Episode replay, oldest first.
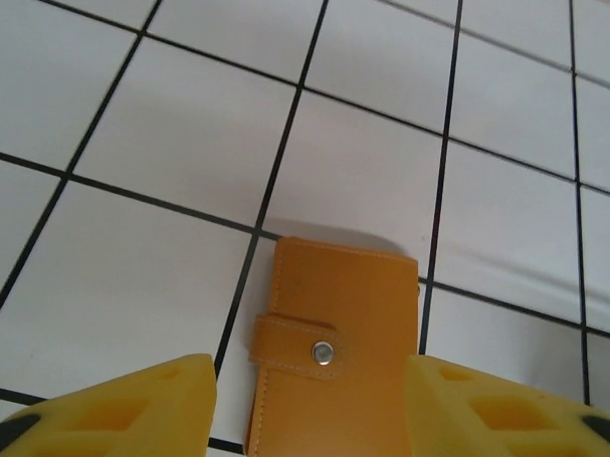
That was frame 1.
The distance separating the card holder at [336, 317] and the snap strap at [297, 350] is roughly 25 mm.
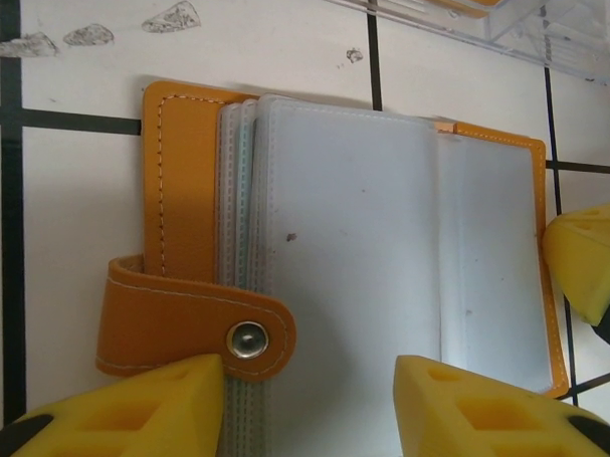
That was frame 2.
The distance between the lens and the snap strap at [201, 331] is 85 mm.
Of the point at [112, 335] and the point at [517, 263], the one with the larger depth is the point at [517, 263].
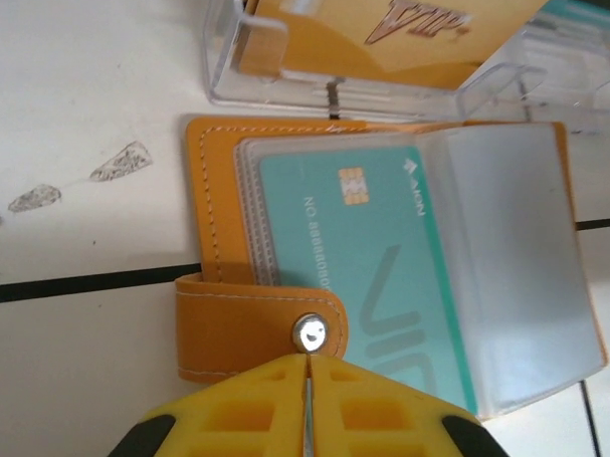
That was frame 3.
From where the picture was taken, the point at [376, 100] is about 138 mm away.
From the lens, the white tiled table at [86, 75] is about 100 mm away.
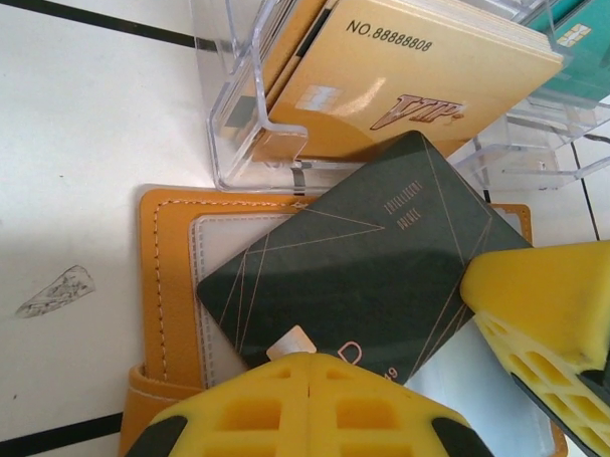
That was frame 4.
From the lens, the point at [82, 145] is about 94 mm away.
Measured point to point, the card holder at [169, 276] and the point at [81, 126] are 42 mm apart.
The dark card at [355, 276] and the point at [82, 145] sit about 76 mm from each other.
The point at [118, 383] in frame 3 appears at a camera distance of 92 mm.
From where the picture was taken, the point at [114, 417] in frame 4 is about 86 mm away.
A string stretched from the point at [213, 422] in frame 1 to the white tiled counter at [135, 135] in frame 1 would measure 150 mm.
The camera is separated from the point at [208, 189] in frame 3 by 103 mm.
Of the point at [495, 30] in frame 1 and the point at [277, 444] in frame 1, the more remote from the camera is the point at [495, 30] in frame 1.
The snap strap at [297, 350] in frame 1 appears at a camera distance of 174 mm.
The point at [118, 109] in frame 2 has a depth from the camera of 94 mm.
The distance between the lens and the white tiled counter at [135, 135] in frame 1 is 213 mm.
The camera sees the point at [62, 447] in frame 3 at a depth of 85 mm.
